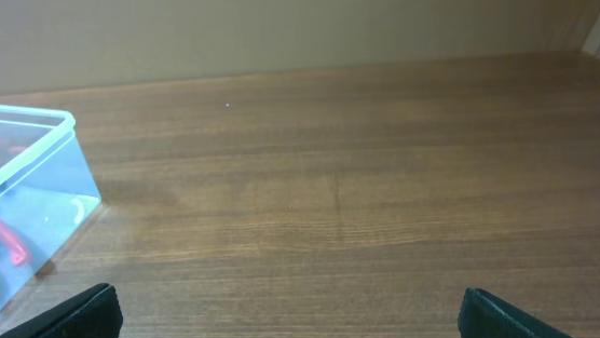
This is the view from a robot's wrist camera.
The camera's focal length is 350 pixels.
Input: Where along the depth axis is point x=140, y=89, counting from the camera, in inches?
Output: Roughly 22.7 in
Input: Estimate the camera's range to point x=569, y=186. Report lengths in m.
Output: Roughly 0.360 m
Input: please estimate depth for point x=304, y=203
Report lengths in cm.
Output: Roughly 35.3 cm
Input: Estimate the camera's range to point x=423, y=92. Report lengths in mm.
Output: Roughly 529 mm
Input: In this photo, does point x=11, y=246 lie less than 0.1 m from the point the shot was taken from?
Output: No
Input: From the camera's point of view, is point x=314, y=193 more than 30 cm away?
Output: Yes
